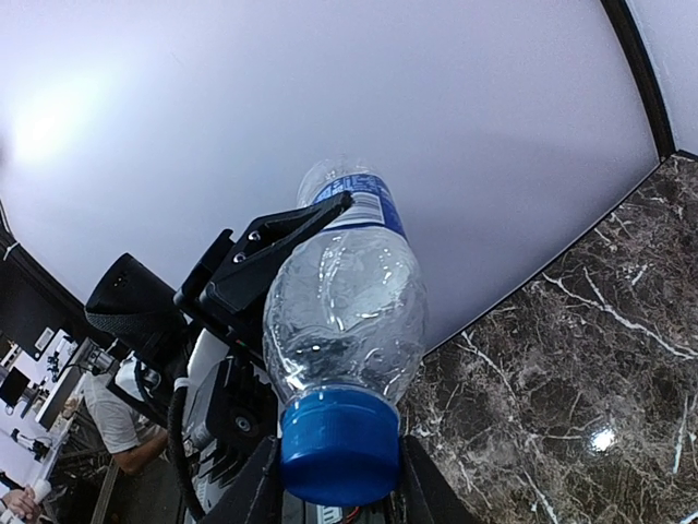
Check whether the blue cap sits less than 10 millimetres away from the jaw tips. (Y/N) N
